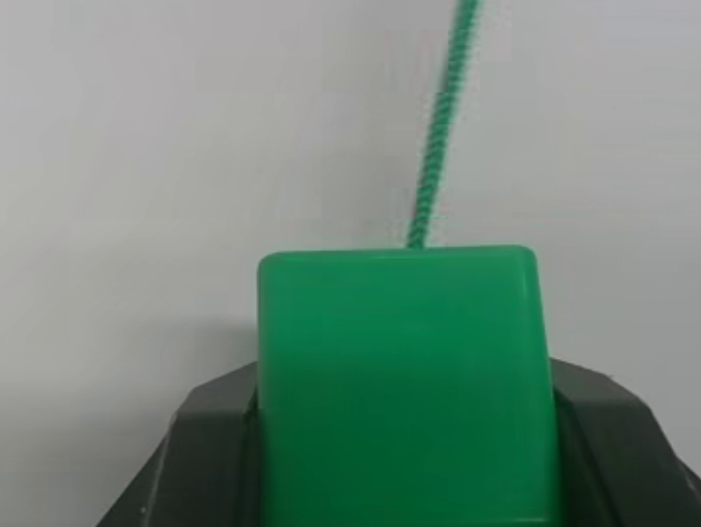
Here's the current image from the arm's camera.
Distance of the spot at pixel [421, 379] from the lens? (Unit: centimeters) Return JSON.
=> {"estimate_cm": 7.5}
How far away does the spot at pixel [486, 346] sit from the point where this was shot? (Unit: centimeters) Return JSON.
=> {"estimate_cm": 7.6}
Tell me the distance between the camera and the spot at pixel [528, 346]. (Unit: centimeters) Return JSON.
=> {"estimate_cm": 7.7}
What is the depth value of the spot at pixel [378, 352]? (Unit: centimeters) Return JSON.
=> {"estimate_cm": 7.6}
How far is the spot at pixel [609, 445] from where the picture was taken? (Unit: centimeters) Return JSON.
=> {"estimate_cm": 7.0}
